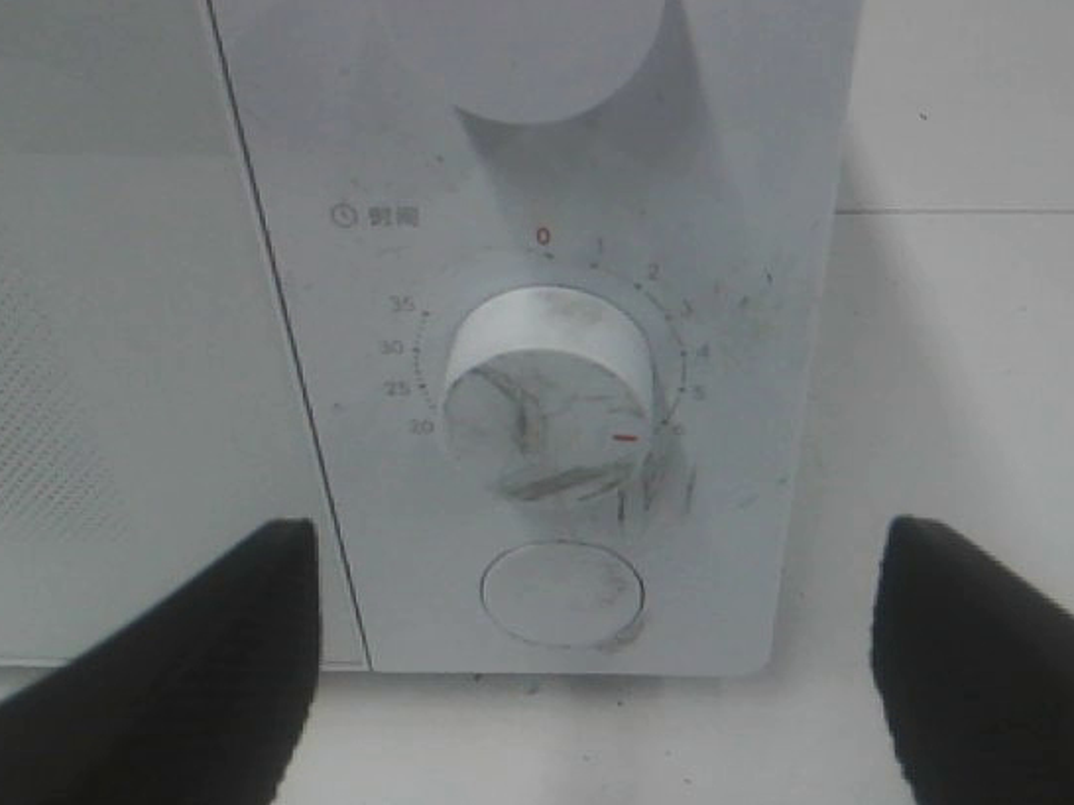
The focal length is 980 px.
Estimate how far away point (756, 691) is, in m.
0.249
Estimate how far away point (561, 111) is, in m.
0.132
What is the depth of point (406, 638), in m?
0.226
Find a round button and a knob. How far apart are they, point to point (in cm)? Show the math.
Round button: pixel (555, 593), depth: about 21.5 cm
Knob: pixel (520, 2), depth: about 12.4 cm
Difference in the image plane: about 9.8 cm
Depth difference = 21.5 - 12.4 = 9.1 cm
Straight-line distance = sqrt(difference in the image plane^2 + depth difference^2) = sqrt(9.8^2 + 9.1^2) = 13.4 cm
